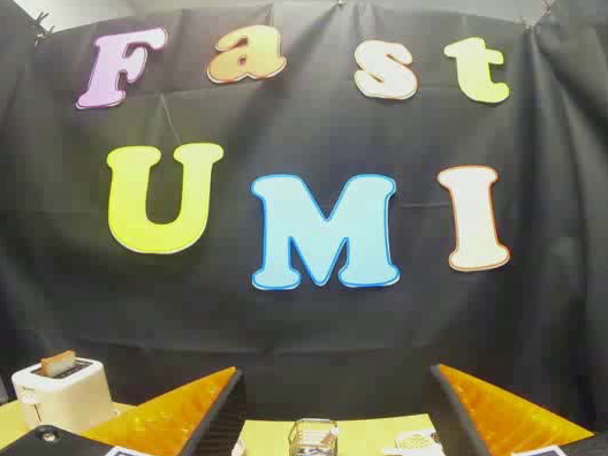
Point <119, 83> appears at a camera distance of 1.01 meters.
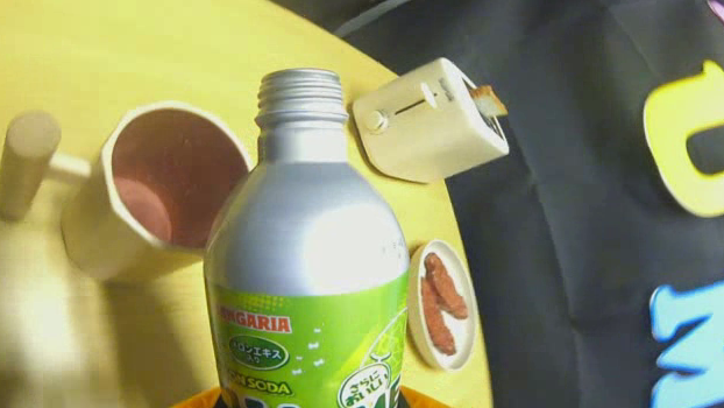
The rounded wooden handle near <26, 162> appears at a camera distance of 0.13 meters.
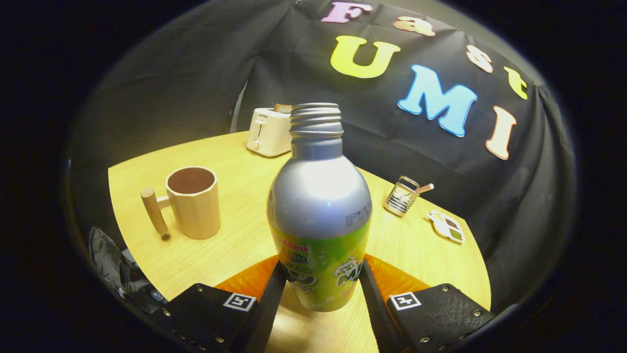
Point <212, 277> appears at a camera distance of 0.18 meters.
